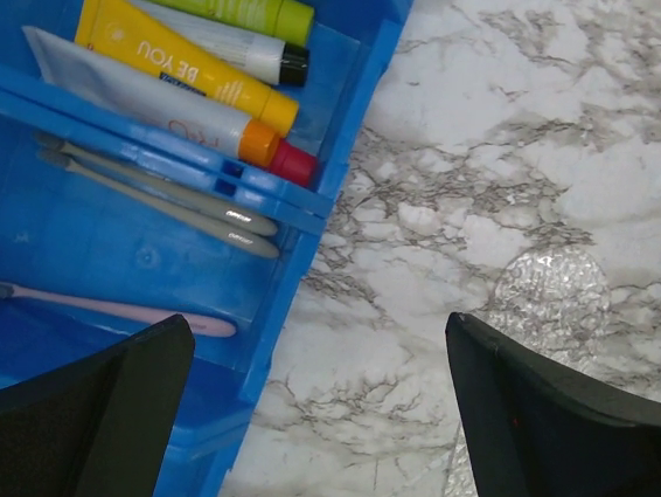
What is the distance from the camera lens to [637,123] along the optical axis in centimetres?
39.8

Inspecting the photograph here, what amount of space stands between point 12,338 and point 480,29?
0.409 m

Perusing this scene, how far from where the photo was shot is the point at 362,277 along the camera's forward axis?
1.242 feet

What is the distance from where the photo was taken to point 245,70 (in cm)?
32.6

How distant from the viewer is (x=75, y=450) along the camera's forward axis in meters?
0.082

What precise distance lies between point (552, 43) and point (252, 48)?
0.250 metres

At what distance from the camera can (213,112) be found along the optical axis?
297mm

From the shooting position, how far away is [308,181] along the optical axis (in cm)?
33.2

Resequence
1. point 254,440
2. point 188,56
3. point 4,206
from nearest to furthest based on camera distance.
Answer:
point 188,56 → point 4,206 → point 254,440

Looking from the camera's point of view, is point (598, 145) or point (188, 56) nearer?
point (188, 56)

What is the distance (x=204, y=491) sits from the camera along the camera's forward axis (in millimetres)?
322

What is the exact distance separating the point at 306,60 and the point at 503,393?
0.291 m

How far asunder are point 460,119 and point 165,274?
26.7 cm

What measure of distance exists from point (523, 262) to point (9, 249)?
409mm

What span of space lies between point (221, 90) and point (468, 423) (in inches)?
10.47

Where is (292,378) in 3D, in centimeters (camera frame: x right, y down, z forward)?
(-3.2, 10.8, 37.8)

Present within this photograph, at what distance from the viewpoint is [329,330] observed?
0.379 m

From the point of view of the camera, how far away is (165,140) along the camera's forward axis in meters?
0.243

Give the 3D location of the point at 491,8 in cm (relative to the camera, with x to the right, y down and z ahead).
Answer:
(13.1, -19.4, 37.4)

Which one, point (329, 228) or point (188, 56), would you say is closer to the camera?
point (188, 56)

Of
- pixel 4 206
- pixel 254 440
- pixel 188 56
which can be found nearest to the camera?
pixel 188 56

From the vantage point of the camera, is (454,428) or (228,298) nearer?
(228,298)

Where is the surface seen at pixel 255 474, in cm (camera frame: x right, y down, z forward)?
(-6.4, 19.1, 38.2)
